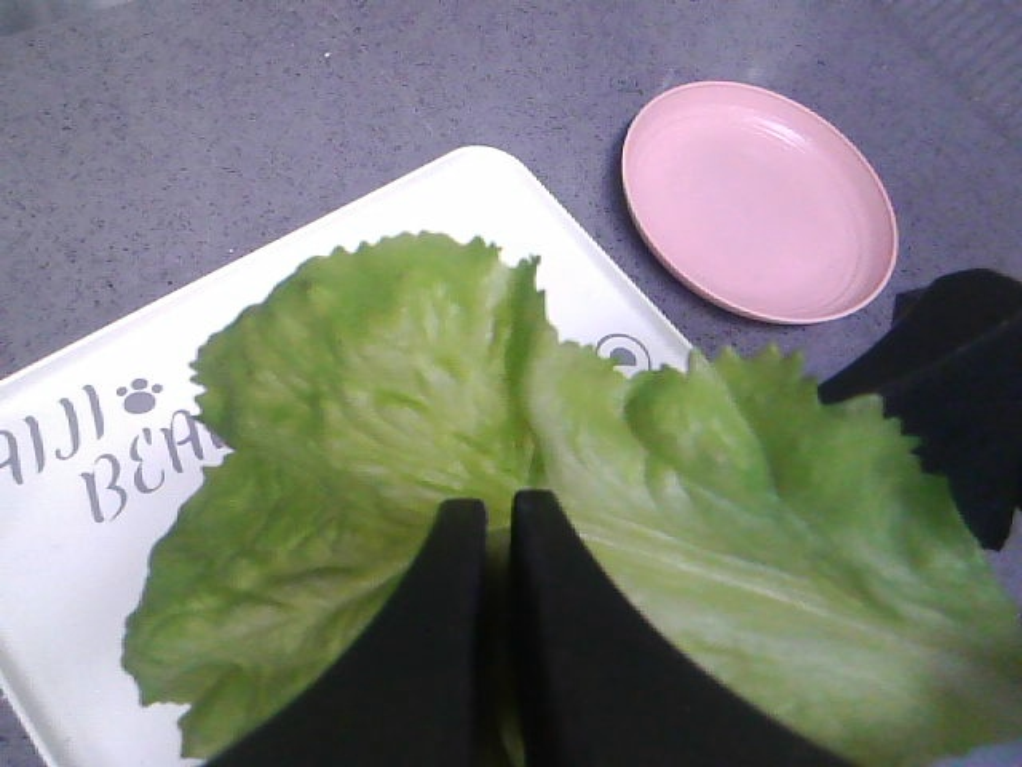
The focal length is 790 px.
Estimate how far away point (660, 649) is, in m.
0.077
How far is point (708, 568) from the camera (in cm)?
12.6
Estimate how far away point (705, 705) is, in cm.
6.7
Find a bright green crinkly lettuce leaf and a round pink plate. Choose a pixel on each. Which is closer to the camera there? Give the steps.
Bright green crinkly lettuce leaf: pixel (772, 523), depth ≈ 13.2 cm
Round pink plate: pixel (754, 200), depth ≈ 55.4 cm
Compare the depths: 13.2 < 55.4
Closer to the camera: bright green crinkly lettuce leaf
